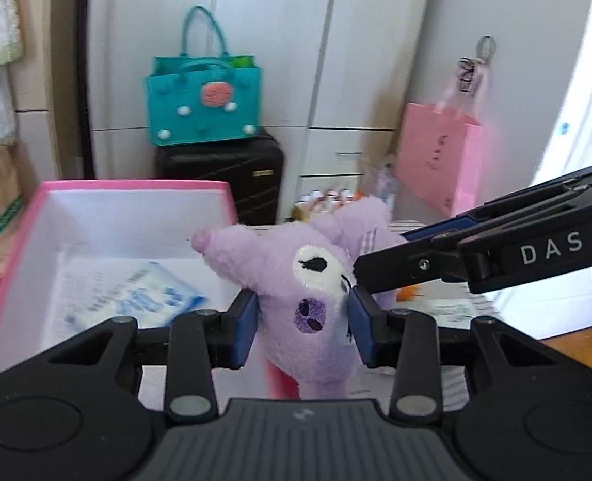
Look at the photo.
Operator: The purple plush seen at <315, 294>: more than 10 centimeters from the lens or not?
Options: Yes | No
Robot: Yes
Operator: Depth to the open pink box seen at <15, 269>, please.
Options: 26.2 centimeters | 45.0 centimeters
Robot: 26.2 centimeters
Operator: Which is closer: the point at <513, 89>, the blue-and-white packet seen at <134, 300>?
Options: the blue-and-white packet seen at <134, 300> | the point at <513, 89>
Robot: the blue-and-white packet seen at <134, 300>
